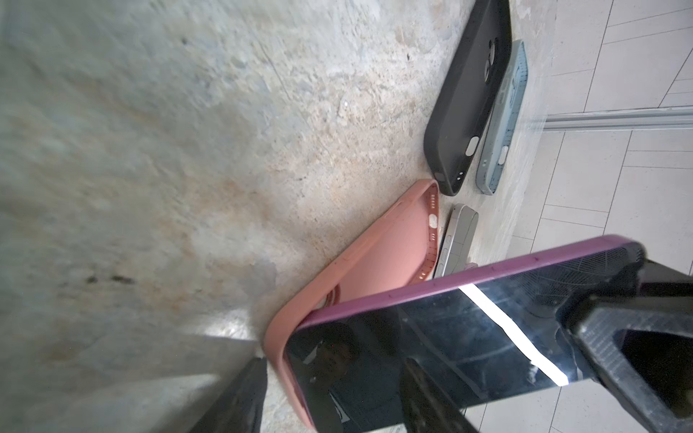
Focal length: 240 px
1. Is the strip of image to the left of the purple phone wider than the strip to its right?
yes
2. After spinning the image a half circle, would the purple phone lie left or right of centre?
left
